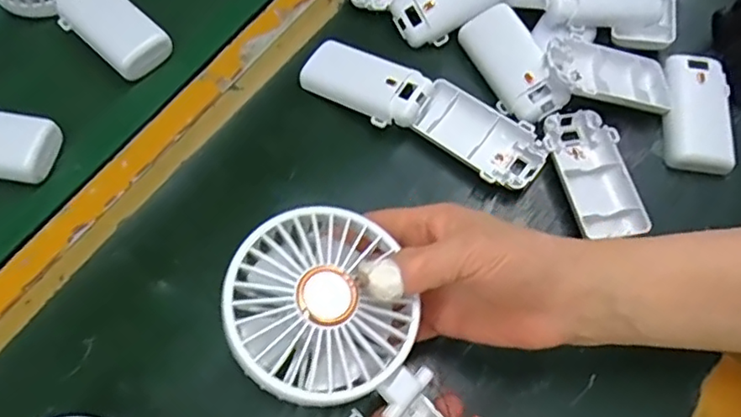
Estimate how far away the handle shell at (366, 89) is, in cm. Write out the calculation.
Edge pixels: (309, 57), (422, 109)
Real size: about 8.8 cm
Apparent size = sqrt((422 - 309)^2 + (109 - 57)^2) = 124 px
Focal length: about 580 px
Depth = focal length * real size / apparent size = 580 * 8.8 / 124 = 41.2 cm
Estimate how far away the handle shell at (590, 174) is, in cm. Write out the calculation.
Edge pixels: (572, 113), (619, 237)
Real size: about 8.8 cm
Apparent size = sqrt((619 - 572)^2 + (237 - 113)^2) = 133 px
Depth = focal length * real size / apparent size = 580 * 8.8 / 133 = 38.4 cm
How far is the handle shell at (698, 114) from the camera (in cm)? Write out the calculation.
Edge pixels: (695, 56), (700, 172)
Real size: about 8.3 cm
Apparent size = sqrt((700 - 695)^2 + (172 - 56)^2) = 116 px
Depth = focal length * real size / apparent size = 580 * 8.3 / 116 = 41.5 cm
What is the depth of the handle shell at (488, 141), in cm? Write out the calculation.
Edge pixels: (426, 102), (544, 164)
Real size: about 9.1 cm
Apparent size = sqrt((544 - 426)^2 + (164 - 102)^2) = 133 px
Depth = focal length * real size / apparent size = 580 * 9.1 / 133 = 39.7 cm
